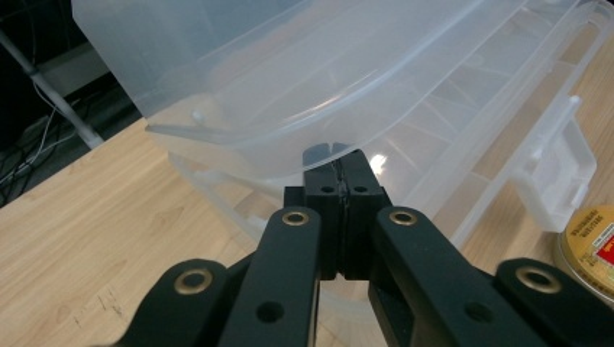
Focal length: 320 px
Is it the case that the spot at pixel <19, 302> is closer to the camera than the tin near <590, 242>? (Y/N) N
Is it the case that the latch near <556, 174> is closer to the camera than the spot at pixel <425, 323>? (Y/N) N
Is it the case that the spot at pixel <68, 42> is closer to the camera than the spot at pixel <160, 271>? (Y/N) N
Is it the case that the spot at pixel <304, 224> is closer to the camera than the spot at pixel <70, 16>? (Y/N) Y
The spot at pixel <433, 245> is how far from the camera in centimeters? 6.6
